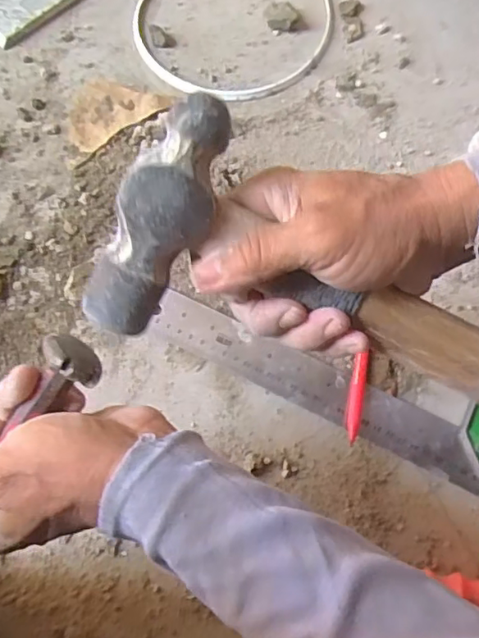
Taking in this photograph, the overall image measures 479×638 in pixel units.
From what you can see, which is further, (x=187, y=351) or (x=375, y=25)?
(x=375, y=25)

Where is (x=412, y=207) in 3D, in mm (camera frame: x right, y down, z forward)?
(75, -48, 249)

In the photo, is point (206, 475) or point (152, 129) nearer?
point (206, 475)

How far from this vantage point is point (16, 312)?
0.47 meters

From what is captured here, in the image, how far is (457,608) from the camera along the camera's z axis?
9.24 inches

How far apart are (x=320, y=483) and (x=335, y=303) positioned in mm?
196

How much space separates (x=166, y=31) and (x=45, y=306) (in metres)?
0.30

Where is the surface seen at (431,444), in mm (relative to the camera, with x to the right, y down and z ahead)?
(145, 95, 427)

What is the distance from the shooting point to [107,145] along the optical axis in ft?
1.71

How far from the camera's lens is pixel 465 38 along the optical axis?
0.58 meters

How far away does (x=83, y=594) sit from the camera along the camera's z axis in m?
0.39

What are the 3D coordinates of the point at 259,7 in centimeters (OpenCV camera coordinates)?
(2.0, -31.1, 58.7)

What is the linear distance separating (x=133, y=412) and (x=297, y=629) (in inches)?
4.66

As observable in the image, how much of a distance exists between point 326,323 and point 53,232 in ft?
1.00

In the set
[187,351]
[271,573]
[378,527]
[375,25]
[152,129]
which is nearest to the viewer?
[271,573]

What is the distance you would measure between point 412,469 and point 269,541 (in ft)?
0.75

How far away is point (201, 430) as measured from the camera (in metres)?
0.44

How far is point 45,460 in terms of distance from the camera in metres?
0.24

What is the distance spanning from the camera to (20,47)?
0.56 metres

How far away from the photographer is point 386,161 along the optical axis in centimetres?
52.9

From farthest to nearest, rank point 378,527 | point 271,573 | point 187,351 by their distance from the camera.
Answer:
point 187,351
point 378,527
point 271,573

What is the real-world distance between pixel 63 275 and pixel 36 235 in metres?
0.05

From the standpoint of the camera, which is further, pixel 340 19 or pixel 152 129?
pixel 340 19
